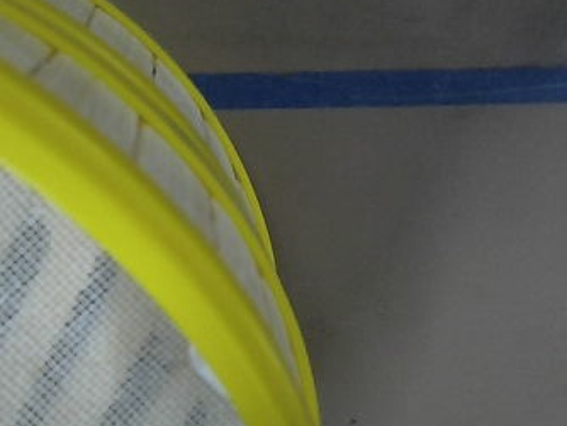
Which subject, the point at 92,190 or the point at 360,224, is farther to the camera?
the point at 360,224

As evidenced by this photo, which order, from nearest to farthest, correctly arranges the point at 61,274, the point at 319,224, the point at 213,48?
the point at 61,274, the point at 213,48, the point at 319,224

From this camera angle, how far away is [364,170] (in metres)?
0.225

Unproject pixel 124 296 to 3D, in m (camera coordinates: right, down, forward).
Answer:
(-0.027, 0.014, 0.132)

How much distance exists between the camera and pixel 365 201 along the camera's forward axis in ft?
0.751

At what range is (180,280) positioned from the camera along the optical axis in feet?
0.322

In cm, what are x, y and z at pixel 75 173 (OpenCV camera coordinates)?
(-2.4, -0.5, 9.2)

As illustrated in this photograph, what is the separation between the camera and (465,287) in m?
0.244

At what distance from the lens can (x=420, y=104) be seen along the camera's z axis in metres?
0.221

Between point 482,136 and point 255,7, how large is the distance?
7.5 centimetres

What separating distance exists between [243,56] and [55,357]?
10.4cm

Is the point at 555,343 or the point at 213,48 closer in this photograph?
the point at 213,48

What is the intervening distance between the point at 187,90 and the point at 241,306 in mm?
106

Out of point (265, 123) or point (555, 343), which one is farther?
point (555, 343)

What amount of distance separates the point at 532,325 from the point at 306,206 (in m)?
0.086

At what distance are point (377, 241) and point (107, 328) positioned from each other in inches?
4.57

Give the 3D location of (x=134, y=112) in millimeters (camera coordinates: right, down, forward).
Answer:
(-23, -15, 121)

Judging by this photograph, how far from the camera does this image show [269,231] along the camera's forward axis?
0.746 feet

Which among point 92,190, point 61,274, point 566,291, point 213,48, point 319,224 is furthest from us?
point 566,291

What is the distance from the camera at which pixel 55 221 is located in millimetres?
127

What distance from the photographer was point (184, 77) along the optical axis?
201 millimetres

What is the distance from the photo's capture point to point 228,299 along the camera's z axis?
10.2 centimetres

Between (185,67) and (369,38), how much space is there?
49mm
